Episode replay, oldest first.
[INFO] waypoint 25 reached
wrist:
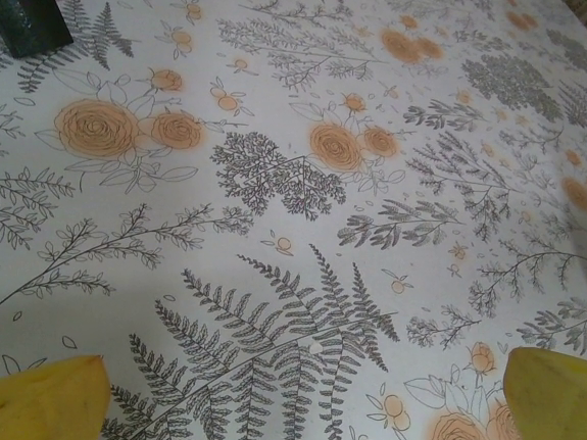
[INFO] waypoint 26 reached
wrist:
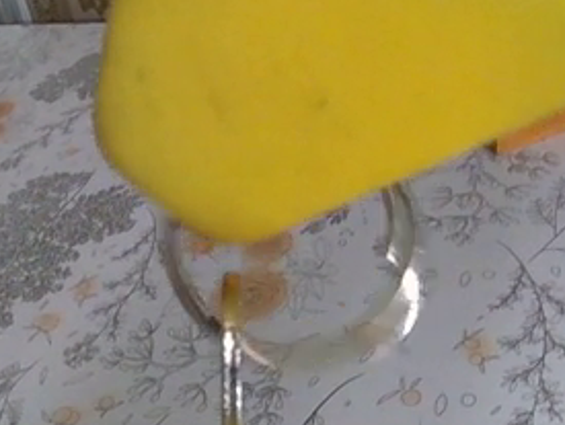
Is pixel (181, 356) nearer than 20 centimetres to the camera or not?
No.
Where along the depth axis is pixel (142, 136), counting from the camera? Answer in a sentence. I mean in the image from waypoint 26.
From the look of it, pixel (142, 136) is 5.7 centimetres from the camera.
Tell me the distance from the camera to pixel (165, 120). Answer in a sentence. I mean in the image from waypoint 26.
The camera is separated from pixel (165, 120) by 5.6 centimetres.
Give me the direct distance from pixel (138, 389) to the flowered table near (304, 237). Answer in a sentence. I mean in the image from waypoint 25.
distance from pixel (138, 389) to the flowered table near (304, 237) is roughly 11.3 centimetres
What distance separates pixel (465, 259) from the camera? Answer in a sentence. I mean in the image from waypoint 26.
The distance between the lens and pixel (465, 259) is 40.3 centimetres.
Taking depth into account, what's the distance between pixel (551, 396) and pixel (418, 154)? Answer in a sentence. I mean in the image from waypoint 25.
The estimated distance from pixel (418, 154) to pixel (551, 396) is 25.1 centimetres.
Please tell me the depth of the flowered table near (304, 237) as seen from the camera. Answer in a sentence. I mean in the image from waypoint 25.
In camera coordinates, the flowered table near (304, 237) has a depth of 22.7 centimetres.
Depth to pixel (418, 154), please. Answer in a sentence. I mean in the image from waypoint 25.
Pixel (418, 154) lies at roughly 30.7 centimetres from the camera.
